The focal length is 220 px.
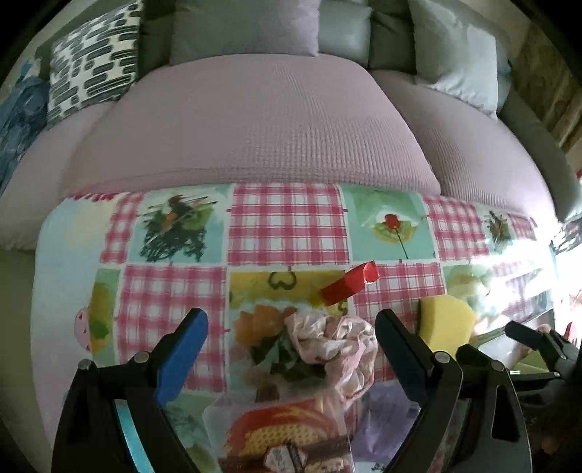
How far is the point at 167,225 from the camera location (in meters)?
0.22

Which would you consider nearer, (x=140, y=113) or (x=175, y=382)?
(x=175, y=382)

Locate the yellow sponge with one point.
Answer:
[446,324]

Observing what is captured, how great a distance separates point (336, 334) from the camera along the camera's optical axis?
6.71 inches

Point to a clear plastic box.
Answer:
[287, 433]

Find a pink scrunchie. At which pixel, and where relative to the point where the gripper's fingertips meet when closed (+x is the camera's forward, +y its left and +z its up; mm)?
(333, 349), offset (30, -34, -43)

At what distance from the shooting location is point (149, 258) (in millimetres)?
207

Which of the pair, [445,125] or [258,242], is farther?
[445,125]

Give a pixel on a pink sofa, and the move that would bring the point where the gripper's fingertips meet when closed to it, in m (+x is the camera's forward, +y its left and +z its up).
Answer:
(255,116), offset (0.176, 0.055, 0.245)

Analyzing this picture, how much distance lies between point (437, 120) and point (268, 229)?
49.1 centimetres

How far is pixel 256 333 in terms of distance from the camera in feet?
0.63

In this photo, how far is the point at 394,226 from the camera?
24.1 centimetres

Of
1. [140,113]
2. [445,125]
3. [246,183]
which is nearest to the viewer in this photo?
[246,183]

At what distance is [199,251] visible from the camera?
215 mm

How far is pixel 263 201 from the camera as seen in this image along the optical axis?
9.45 inches

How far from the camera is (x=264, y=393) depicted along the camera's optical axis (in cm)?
17.2

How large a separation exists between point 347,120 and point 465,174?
0.26 m

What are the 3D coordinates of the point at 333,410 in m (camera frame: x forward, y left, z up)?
(0.121, -0.030, -0.109)

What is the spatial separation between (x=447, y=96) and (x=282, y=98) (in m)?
0.54

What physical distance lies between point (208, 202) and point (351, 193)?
166 mm

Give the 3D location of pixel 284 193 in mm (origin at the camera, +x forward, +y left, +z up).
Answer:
(246, 6, 64)
